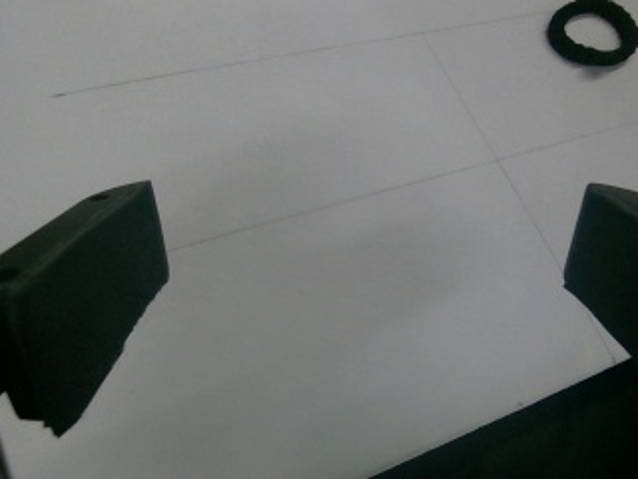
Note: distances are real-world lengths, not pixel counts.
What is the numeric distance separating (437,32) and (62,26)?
7.97 inches

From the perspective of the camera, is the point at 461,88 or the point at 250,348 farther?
the point at 461,88

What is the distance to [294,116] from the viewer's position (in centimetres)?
21.4

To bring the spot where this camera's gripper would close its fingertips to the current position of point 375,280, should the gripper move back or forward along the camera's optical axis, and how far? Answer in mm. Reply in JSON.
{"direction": "forward", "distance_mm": 76}

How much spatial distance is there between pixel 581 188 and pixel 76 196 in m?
0.24

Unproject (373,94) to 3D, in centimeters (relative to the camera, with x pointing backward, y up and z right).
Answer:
(-22.6, 7.6, 2.9)

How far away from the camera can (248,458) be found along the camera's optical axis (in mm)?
151

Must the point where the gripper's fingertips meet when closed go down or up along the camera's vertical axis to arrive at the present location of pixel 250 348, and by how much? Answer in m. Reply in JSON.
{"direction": "down", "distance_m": 0.046}

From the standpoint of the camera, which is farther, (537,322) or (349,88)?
(349,88)

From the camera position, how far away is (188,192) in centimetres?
19.0

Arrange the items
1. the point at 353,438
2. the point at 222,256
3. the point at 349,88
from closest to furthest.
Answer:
the point at 353,438, the point at 222,256, the point at 349,88

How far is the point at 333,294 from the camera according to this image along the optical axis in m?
0.18

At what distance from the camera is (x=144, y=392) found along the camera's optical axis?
0.15 m

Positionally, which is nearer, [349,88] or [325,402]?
[325,402]

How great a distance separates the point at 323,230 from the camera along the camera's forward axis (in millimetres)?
190

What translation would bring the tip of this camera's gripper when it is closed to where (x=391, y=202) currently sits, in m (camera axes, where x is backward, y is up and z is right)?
(-0.092, 0.013, 0.025)

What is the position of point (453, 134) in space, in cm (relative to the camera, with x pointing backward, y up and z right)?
(-22.1, 5.4, 7.0)

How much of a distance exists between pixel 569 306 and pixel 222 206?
0.16m

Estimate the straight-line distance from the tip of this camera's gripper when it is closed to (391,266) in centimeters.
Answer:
8.4

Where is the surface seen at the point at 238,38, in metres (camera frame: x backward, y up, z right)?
(-0.233, 0.107, -0.043)

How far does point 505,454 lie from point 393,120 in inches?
6.20

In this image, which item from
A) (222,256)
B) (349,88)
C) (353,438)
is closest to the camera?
(353,438)

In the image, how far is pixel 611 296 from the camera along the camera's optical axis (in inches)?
3.18

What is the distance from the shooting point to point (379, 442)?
157 mm

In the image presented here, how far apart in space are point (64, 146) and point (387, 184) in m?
0.14

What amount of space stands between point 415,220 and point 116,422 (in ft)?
0.47

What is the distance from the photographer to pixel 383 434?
0.520 feet
